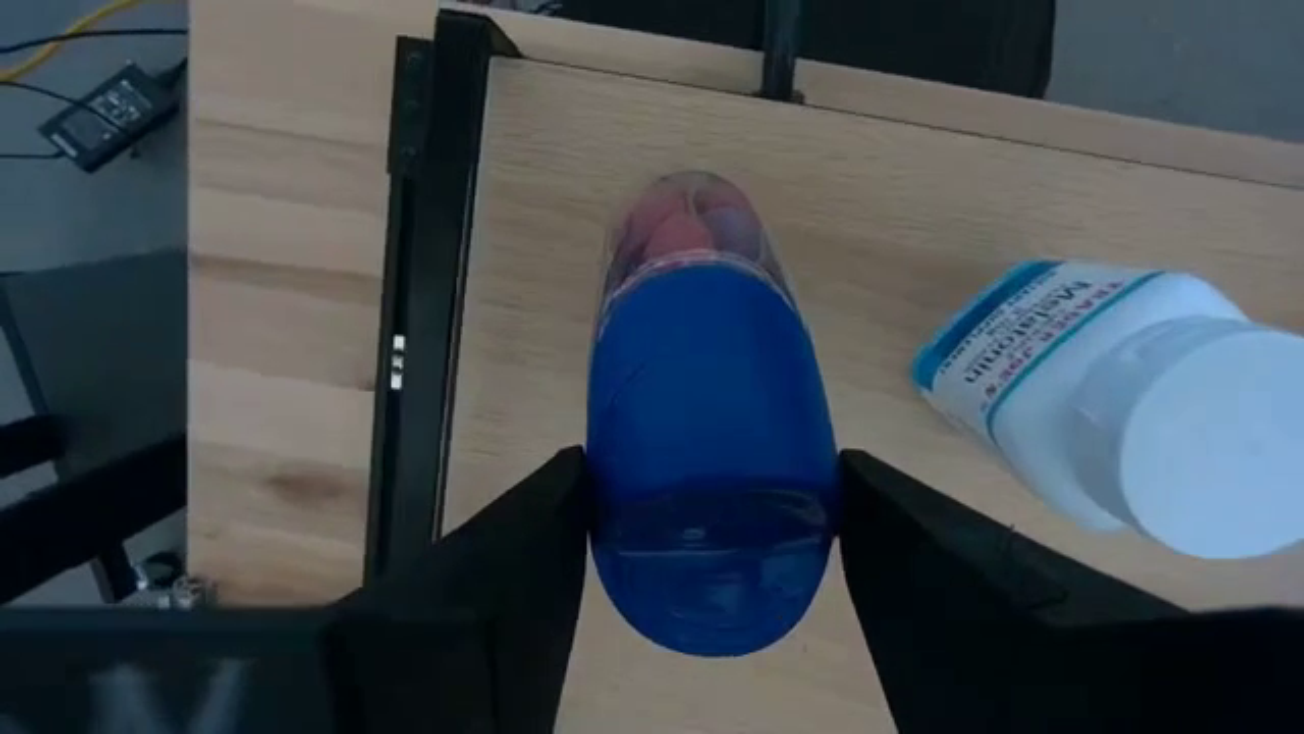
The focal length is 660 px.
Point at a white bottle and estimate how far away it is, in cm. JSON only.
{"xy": [1103, 368], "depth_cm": 11.8}
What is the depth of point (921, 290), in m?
0.182
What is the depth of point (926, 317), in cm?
18.4
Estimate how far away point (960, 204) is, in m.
0.177
